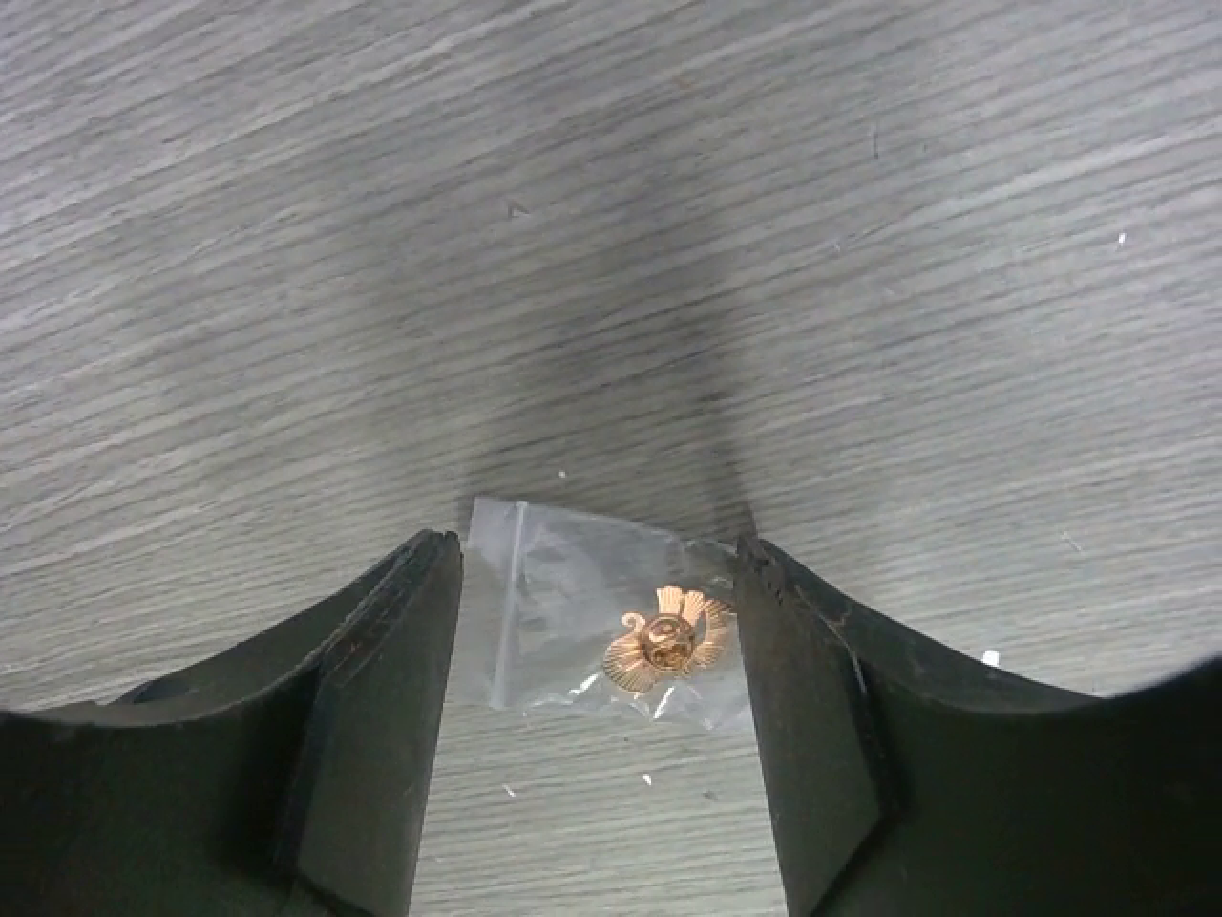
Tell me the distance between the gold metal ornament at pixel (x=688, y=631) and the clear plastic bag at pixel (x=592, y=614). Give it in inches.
0.9 inches
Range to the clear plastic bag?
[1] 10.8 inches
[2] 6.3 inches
2
